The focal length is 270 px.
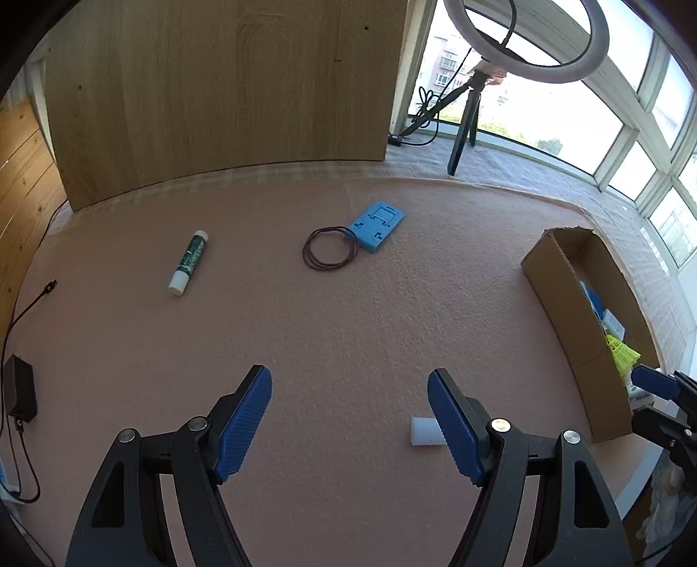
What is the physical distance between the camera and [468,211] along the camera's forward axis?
1.096 ft

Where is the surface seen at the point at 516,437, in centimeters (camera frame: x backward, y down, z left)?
(-6.2, 4.3, -5.1)

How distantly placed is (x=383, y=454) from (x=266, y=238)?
0.745 ft

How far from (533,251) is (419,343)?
190 millimetres

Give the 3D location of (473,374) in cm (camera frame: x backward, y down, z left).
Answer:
(-21.4, 6.9, -11.0)

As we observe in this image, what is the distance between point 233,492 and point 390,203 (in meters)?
0.34

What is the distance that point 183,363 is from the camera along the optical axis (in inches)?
7.35

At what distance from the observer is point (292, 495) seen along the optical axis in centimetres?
14.9

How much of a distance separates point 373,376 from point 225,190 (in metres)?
0.28

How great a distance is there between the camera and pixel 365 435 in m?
0.18

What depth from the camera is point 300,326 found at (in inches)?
8.61

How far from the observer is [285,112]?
0.941 feet

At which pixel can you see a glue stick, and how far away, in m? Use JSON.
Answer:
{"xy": [187, 263], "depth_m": 0.220}

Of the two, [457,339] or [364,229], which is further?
[364,229]

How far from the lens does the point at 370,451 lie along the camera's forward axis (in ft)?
0.57

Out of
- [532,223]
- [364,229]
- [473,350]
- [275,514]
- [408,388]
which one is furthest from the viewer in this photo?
[532,223]

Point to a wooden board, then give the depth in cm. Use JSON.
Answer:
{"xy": [226, 96], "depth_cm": 24.5}

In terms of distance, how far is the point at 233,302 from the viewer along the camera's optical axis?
22.2 centimetres

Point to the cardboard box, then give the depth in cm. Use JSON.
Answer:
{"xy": [562, 314], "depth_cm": 23.1}

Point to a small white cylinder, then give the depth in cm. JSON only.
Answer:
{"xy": [425, 431], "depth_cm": 17.6}
